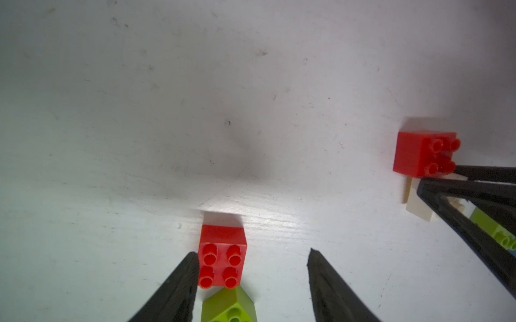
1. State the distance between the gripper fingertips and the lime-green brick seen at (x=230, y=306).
65mm
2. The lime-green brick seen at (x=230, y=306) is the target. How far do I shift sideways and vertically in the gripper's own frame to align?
18mm to the left, 62mm down
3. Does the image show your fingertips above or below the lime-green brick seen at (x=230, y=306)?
above
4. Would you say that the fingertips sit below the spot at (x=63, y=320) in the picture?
no
